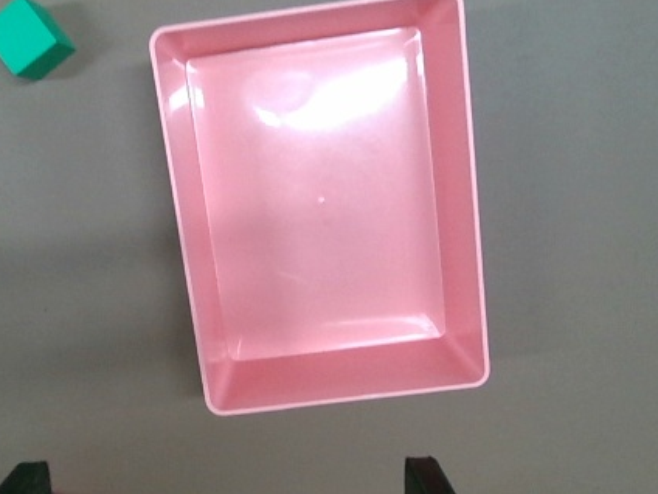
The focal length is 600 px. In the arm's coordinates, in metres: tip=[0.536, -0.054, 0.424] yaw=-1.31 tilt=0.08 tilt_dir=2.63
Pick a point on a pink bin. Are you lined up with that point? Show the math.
Pink bin: pixel (318, 121)
Going straight down, the gripper lands at: (278, 234)
Offset right in the image: about 0.040 m
Offset up in the image: about 0.107 m
Image right, in the arm's axes = (cos(yaw), sin(yaw)) = (cos(-1.31), sin(-1.31)) = (0.258, -0.966)
Image up, in the arm's axes = (-sin(yaw), cos(yaw)) = (0.966, 0.258)
Move = offset right * image right + offset up * image up = 0.040 * (0.258, -0.966) + 0.107 * (0.966, 0.258) = (0.114, -0.011) m
Goal = tip + move = (0.536, -0.054) + (0.114, -0.011) = (0.650, -0.065) m
Length of the move = sqrt(0.114^2 + (-0.011)^2) = 0.115 m
Lined up (within 0.02 m)? 0.115 >= 0.02, so no
